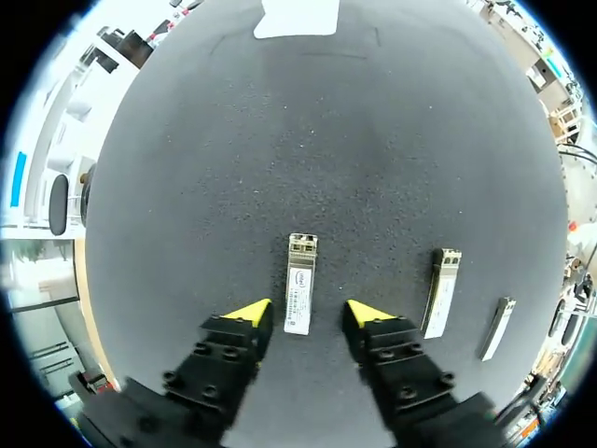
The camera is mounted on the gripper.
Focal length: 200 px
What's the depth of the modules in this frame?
10.1 centimetres
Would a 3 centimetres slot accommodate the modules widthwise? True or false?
true
